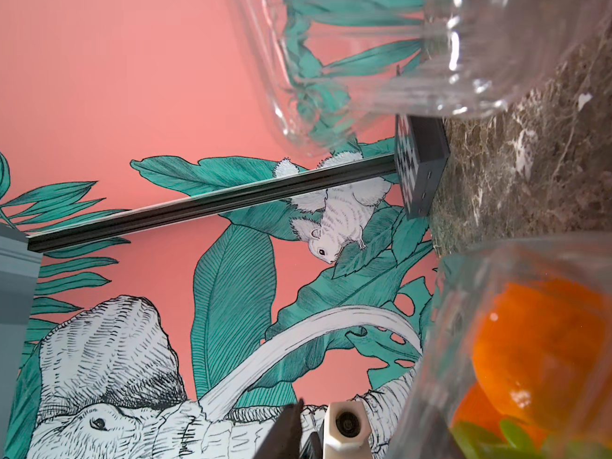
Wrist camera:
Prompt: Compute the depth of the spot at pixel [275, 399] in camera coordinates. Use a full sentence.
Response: From where the picture was taken, the spot at pixel [275, 399] is about 24.1 in away.

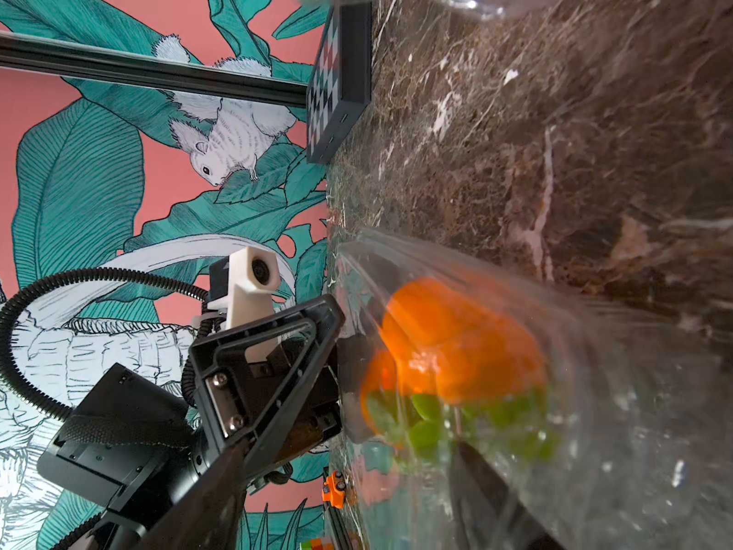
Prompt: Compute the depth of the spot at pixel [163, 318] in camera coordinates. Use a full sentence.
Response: From where the picture was taken, the spot at pixel [163, 318] is about 21.2 in away.

